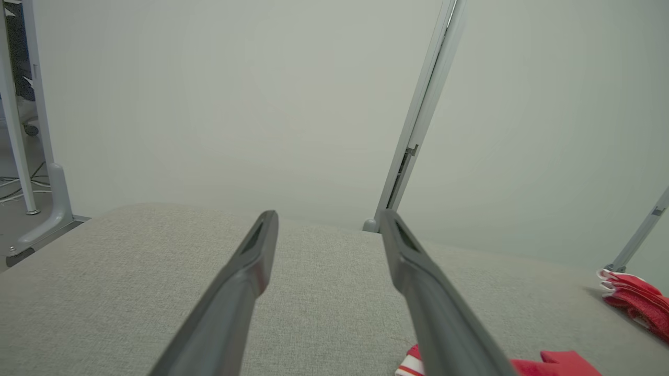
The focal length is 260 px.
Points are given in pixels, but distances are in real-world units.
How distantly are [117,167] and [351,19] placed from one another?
77.7 cm

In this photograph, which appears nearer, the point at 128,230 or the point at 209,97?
the point at 128,230

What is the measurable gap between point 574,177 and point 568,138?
0.143 m

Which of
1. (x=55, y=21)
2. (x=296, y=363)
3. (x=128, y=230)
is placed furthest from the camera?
(x=55, y=21)

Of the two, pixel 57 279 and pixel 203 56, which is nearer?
pixel 57 279

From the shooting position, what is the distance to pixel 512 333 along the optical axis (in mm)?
300

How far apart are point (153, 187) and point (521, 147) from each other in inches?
43.85

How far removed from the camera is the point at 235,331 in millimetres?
64

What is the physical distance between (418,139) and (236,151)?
52.6 centimetres

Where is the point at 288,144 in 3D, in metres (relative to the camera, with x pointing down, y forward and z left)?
(-0.108, 0.734, 0.128)

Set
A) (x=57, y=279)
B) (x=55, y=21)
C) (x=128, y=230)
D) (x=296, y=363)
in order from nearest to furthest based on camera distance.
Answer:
(x=296, y=363) → (x=57, y=279) → (x=128, y=230) → (x=55, y=21)

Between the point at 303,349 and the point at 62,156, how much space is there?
3.064ft

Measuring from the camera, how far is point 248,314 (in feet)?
0.238

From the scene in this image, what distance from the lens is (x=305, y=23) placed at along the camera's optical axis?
0.619 metres

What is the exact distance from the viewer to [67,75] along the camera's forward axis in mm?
624

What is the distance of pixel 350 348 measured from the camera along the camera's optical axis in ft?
0.789

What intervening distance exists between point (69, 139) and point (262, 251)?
3.142ft

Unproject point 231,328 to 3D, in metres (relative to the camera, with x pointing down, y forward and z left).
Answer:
(0.036, 0.063, 0.025)

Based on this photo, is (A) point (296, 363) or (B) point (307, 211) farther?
(B) point (307, 211)

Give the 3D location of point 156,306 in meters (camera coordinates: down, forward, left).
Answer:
(0.120, 0.245, 0.172)

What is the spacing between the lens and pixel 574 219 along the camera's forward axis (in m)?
0.857

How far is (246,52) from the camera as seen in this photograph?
0.635m

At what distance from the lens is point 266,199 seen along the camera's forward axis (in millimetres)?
798
